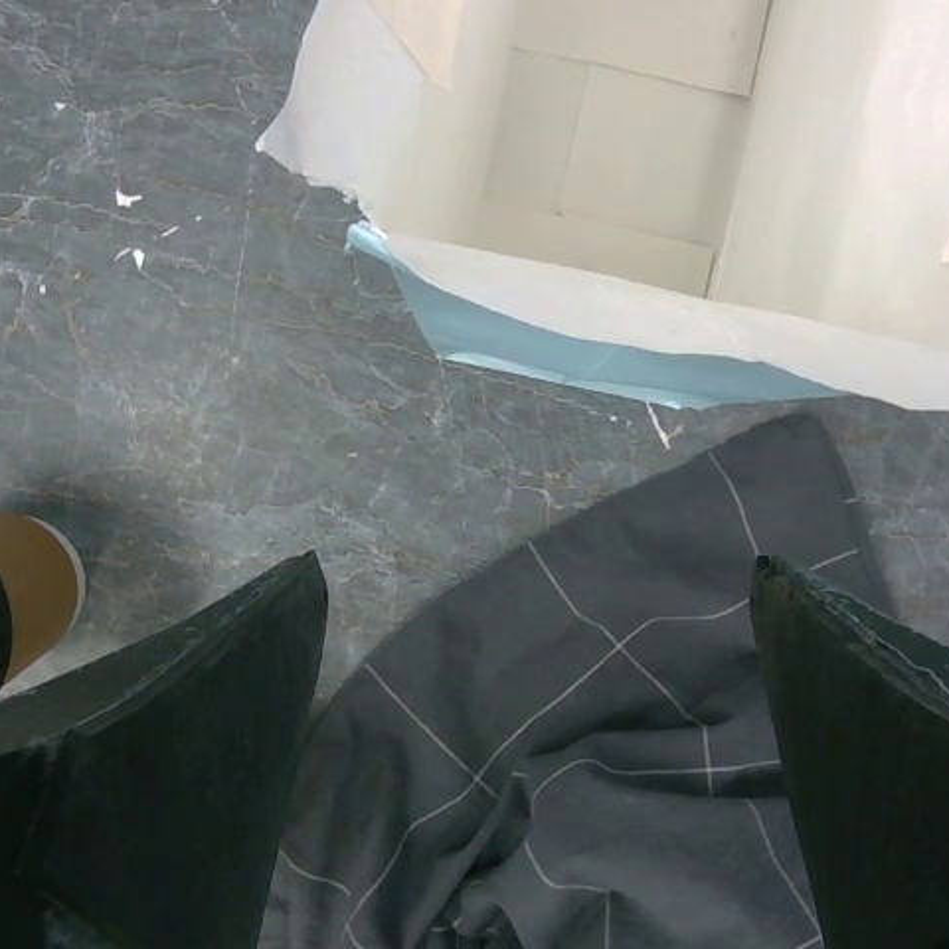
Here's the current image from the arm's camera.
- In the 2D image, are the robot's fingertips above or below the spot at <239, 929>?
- Above.
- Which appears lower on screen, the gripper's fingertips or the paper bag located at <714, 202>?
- The gripper's fingertips.
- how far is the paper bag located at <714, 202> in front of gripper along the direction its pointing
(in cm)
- 25 centimeters.
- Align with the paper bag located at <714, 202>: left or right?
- Right.
